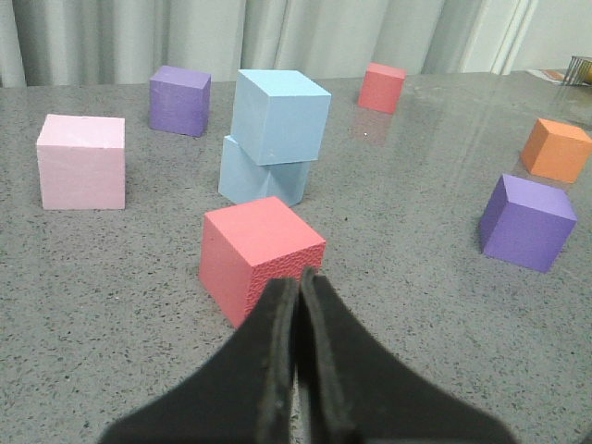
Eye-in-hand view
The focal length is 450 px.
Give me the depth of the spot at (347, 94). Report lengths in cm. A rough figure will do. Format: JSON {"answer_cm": 79}
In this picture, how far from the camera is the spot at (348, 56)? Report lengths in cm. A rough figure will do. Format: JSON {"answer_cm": 90}
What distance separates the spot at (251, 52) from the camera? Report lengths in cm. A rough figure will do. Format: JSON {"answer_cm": 76}
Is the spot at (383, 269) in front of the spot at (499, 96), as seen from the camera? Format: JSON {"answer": true}
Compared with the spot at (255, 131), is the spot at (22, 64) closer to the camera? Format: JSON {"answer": false}
